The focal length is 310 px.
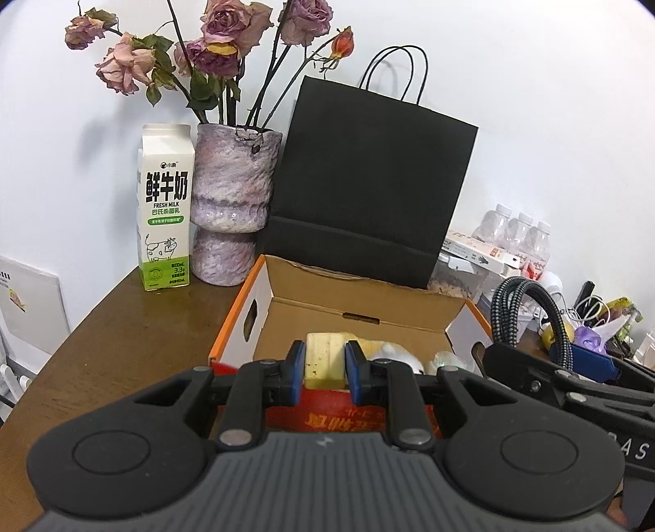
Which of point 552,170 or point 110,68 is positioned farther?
point 552,170

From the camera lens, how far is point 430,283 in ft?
1.572

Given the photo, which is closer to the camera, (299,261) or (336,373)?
(336,373)

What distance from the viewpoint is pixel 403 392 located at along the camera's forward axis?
0.266 feet

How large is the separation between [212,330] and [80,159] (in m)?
0.495

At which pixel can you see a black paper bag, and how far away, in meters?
(369, 184), 0.398 meters

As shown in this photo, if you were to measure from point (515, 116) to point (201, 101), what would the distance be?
0.544 metres

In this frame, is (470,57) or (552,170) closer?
(470,57)

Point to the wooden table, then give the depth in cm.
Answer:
(102, 348), 27.3 cm

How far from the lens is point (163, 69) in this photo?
27.1 cm

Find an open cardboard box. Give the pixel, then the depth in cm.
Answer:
[360,305], 45.5 cm

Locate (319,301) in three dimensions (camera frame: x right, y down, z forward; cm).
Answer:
(-0.9, 4.2, 45.4)

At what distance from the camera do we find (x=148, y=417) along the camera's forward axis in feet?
0.193

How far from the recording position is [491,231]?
519 millimetres

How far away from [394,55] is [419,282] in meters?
0.386

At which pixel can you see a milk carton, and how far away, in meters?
[165, 209], 0.359 meters

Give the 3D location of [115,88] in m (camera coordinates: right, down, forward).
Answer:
(-0.226, -0.199, 0.224)

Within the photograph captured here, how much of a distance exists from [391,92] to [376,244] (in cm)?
26.5

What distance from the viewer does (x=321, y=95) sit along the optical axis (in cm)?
35.2

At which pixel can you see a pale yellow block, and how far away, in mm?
(323, 354), 145 mm

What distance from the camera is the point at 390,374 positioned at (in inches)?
3.76

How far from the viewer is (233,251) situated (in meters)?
0.439
